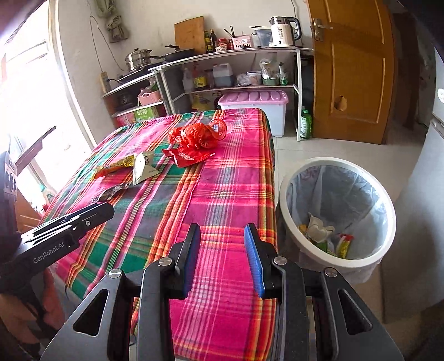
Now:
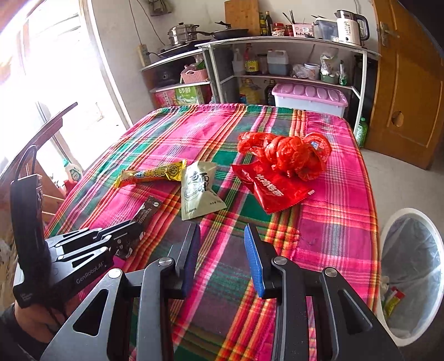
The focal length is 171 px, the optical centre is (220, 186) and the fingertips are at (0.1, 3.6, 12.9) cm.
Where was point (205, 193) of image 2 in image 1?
[145, 166]
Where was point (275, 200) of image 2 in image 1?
[186, 161]
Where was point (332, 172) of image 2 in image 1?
[233, 141]
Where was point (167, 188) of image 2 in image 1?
[125, 172]
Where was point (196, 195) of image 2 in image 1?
[141, 169]
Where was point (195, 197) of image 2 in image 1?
[140, 170]
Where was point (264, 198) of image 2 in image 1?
[178, 161]
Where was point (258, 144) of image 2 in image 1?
[178, 134]
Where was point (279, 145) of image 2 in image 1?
[187, 130]
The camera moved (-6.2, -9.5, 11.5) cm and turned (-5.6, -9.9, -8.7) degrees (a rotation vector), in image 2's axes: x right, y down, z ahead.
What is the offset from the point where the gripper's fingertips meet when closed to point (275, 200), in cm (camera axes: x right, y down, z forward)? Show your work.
Same point in image 1: (186, 161)
Lens distortion: small
Without the rotation = (186, 161) rotated by (5.6, 9.9, 8.7) degrees = (221, 142)
Disparity in y = 142 - 200 = -58 px
Pixels from centre = 142 - 186 = -44 px
Depth = (focal length · move down - pixels from centre · move ahead) / disparity = (171 · (-9.5) - (-44) · 11.5) / (-58) = (-1624.5 - (-506)) / (-58) = -1118.5 / (-58) = 19.3 cm
Right of the camera ≈ 6.5 cm
Down from the camera ≈ 1.5 cm
Offset = (right, down, depth) - fingertips = (6.5, 1.5, 19.3) - (0.1, 3.6, 12.9) = (6.4, -2.1, 6.4) cm
Between the fingers? no
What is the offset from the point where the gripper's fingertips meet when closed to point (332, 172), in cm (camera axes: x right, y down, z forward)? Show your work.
Same point in image 1: (233, 141)
Lens distortion: too large to triangulate
Estimated depth ≈ 20.8 cm
Right of the camera ≈ 16.1 cm
Down from the camera ≈ -2.1 cm
Offset = (right, down, depth) - fingertips = (16.1, -2.1, 20.8) - (0.1, 3.6, 12.9) = (16.0, -5.7, 7.9) cm
Between the fingers? no
